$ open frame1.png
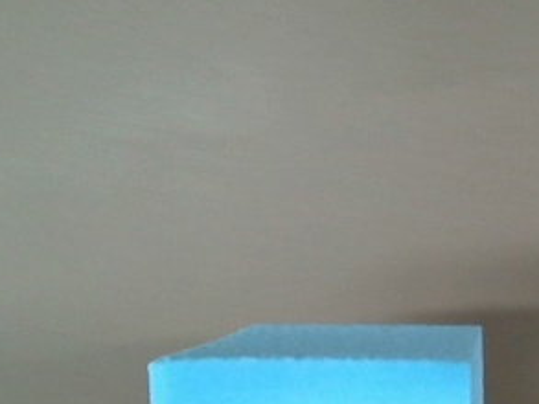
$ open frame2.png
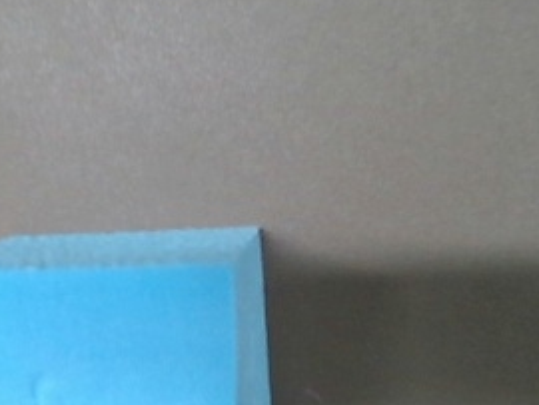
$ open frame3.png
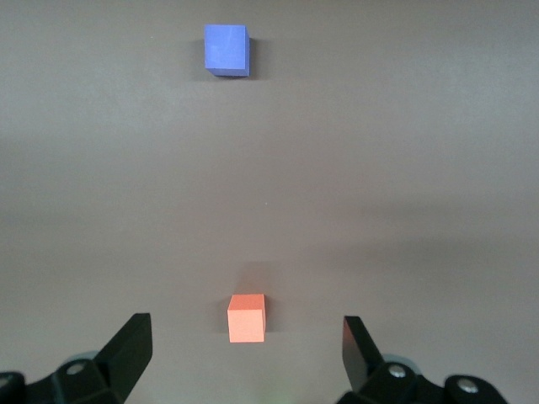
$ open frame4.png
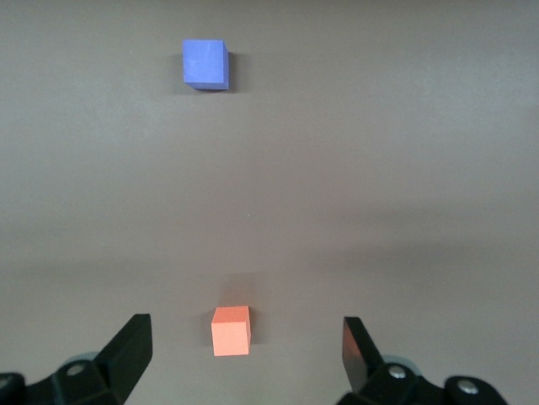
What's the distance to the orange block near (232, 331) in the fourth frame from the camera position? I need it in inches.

Approximately 22.0 in.

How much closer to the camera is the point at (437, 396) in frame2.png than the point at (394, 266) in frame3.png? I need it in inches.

16.7 in.

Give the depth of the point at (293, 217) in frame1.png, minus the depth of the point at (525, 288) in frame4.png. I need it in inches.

-13.3 in.

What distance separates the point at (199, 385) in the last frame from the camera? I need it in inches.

Approximately 25.2 in.

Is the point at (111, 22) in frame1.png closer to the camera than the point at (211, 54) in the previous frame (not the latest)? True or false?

True.

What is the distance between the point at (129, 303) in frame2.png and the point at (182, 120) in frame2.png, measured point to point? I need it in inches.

Approximately 2.7 in.

